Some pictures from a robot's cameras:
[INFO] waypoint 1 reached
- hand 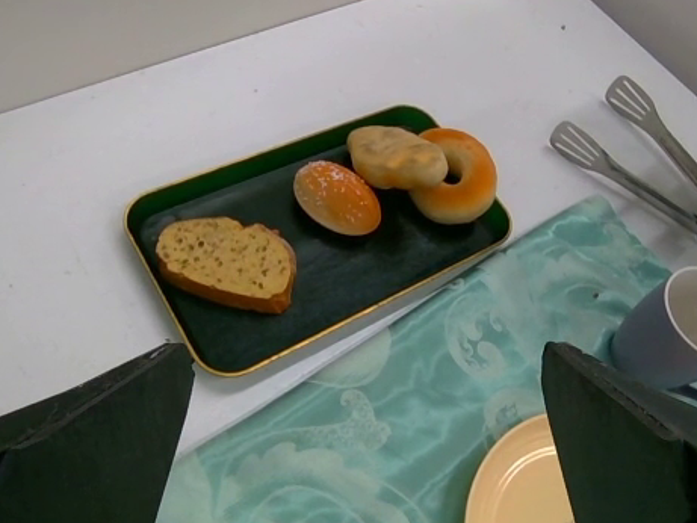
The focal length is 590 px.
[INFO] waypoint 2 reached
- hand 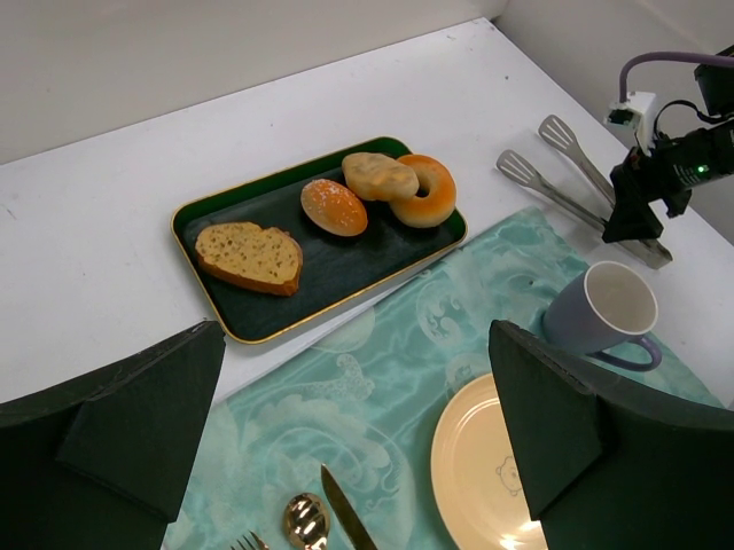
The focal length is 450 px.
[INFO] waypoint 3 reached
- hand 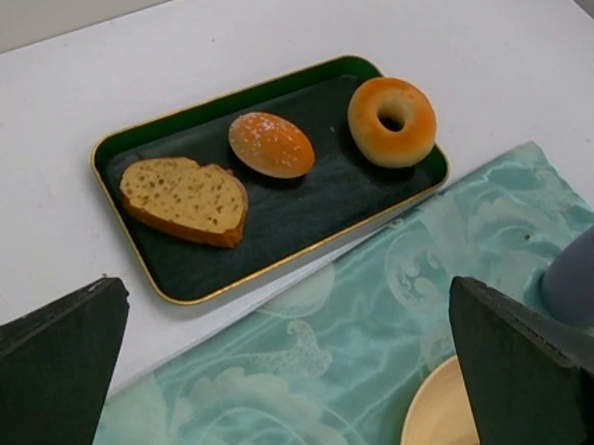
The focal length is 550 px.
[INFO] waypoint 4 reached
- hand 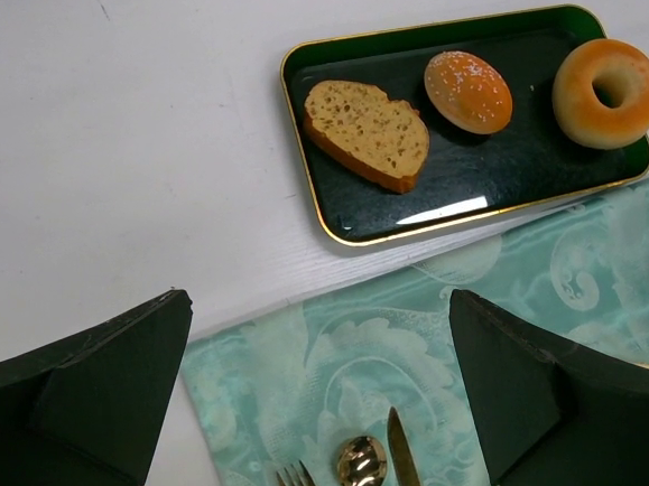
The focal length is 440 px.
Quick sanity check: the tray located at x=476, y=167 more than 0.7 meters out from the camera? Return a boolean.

False

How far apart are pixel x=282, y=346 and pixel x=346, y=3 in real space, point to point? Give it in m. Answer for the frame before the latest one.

0.431 meters.

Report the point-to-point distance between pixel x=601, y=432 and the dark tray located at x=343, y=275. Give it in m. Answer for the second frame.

0.437 meters.

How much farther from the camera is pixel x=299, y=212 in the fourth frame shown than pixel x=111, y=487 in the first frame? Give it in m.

0.250 meters.

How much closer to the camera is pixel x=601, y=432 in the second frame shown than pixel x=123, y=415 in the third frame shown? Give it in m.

0.329 meters.

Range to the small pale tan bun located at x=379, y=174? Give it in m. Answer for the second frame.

0.494 meters.

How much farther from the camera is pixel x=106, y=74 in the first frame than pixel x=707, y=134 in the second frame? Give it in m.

0.111 meters.

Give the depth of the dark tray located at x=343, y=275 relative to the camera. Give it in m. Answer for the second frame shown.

0.505 meters.

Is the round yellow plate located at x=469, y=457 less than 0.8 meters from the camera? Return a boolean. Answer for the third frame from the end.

True

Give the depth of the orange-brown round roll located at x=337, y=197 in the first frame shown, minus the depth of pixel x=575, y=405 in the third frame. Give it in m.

0.426 meters.

